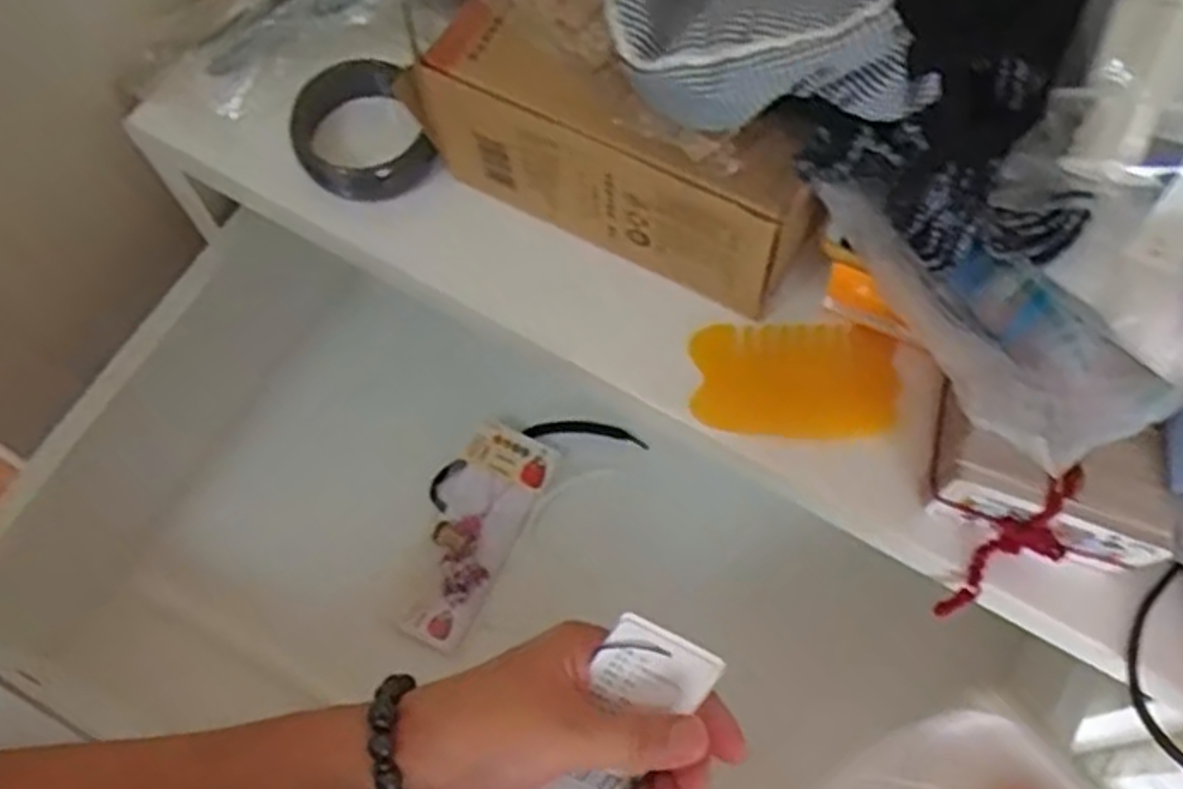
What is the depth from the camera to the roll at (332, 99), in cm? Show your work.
Edges: (290, 142), (433, 143)
Real span parallel to the image plane ≈ 6.7 cm
Span in pixels = √((433 - 290)² + (143 - 142)²) = 143 px
Focal length ≈ 970 px
Distance from the camera = focal length · real span / span in pixels = 970 · 6.7 / 143 = 45.4 cm
